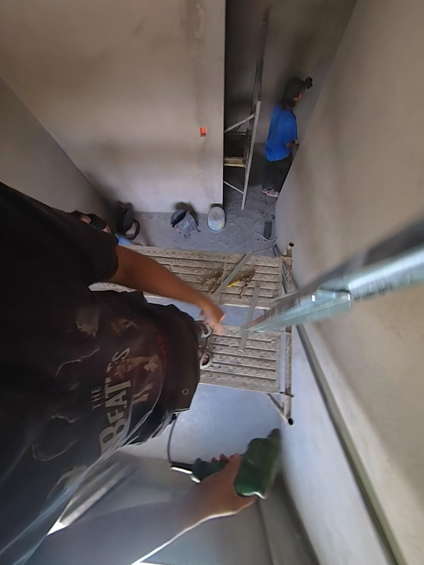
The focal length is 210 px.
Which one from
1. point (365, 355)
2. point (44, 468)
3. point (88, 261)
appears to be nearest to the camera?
point (44, 468)

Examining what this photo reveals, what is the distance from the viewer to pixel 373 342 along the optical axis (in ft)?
4.311

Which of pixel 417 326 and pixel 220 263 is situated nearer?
pixel 417 326

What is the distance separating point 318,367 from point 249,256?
1.076 m

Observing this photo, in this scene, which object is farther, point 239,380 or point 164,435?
point 239,380

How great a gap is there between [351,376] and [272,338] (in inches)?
22.59

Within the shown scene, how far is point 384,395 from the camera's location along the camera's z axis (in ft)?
3.847

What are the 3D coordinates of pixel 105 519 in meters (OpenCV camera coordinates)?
(-0.201, 0.450, 0.392)

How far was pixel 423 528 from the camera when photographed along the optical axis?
86.3 centimetres

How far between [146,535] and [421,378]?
4.407 feet

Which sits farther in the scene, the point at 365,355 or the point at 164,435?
the point at 365,355

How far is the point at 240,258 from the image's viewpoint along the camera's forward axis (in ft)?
5.198

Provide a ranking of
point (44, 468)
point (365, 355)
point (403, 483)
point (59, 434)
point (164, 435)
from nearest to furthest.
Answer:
point (44, 468)
point (59, 434)
point (164, 435)
point (403, 483)
point (365, 355)

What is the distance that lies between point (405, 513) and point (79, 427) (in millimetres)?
1513

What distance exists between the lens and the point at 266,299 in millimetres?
1477

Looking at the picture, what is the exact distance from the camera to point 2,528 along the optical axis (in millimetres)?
165

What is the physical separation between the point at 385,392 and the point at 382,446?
0.273 meters

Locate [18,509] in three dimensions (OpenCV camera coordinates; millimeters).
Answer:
(-164, 192, 175)

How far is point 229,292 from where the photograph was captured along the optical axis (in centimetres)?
152.7

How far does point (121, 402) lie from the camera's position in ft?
1.067

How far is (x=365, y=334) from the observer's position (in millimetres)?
1370

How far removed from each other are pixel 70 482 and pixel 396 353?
5.070 ft

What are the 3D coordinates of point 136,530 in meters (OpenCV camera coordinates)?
(-0.138, 0.453, 0.378)
